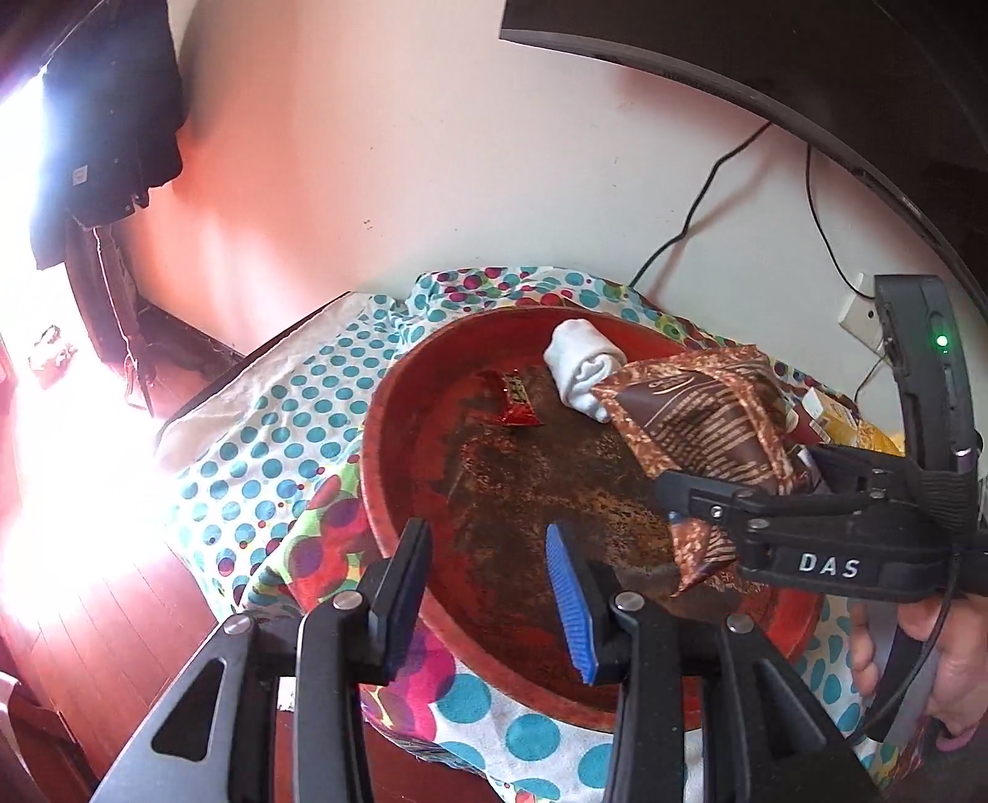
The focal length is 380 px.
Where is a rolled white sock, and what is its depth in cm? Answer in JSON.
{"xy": [580, 368], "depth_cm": 25.9}
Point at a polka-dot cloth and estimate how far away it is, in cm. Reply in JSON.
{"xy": [289, 419], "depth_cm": 42.6}
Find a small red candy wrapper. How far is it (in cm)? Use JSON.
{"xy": [512, 400], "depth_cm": 25.4}
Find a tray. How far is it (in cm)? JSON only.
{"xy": [394, 433], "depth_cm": 21.1}
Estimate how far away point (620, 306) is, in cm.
42.1
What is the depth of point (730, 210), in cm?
34.1
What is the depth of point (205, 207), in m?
0.69
